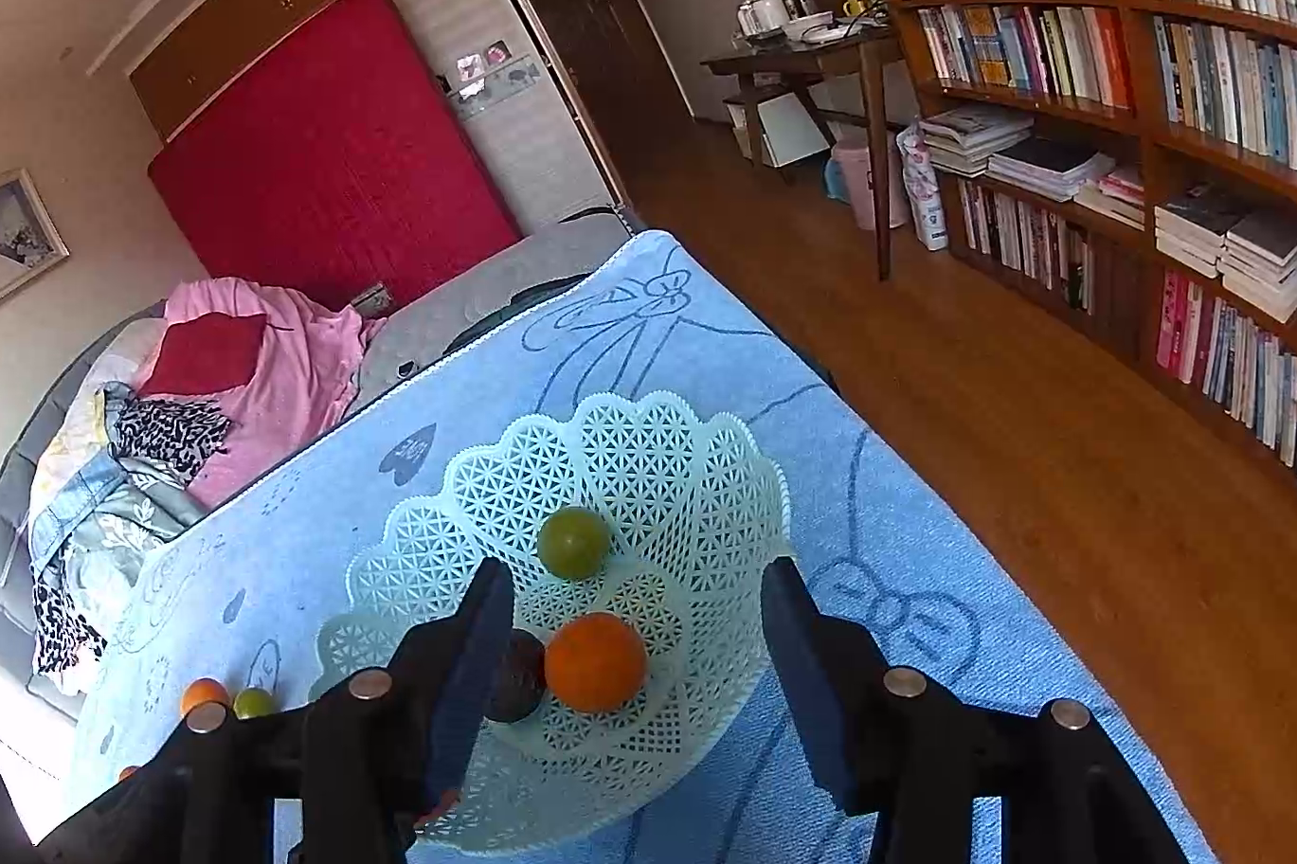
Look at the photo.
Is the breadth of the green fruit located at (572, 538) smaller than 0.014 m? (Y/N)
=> N.
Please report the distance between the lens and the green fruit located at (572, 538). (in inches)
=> 10 in.
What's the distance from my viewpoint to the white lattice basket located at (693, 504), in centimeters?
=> 26 cm.
